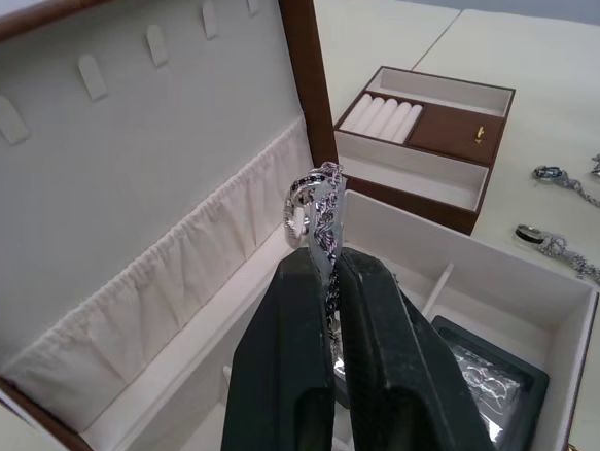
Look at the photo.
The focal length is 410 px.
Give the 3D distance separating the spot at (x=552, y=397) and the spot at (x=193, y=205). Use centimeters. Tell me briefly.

Roughly 21.9 cm in a straight line.

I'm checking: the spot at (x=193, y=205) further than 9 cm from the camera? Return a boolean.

True

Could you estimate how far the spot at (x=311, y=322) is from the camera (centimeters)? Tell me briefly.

Roughly 6.7 cm.

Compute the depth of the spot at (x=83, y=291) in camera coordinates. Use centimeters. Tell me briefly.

Around 17.7 cm.

